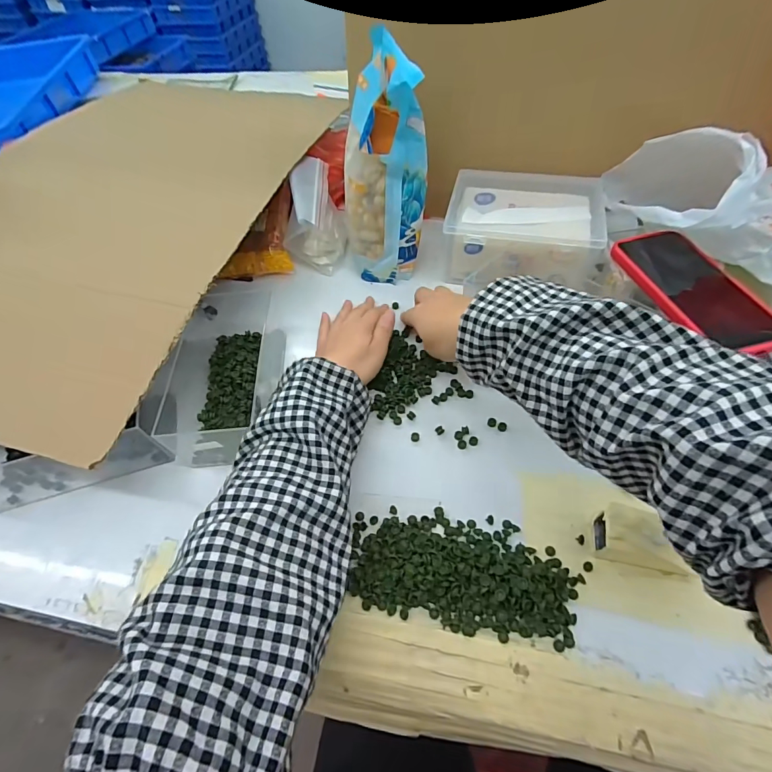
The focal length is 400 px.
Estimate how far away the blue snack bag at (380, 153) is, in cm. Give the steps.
Opposite edges: (383, 25), (381, 282)
Real size ≈ 29.0 cm
Size in pixels = √((383 - 381)² + (282 - 25)²) = 257 px
Distance = focal length · real size / size in pixels = 400 · 29.0 / 257 = 45.1 cm
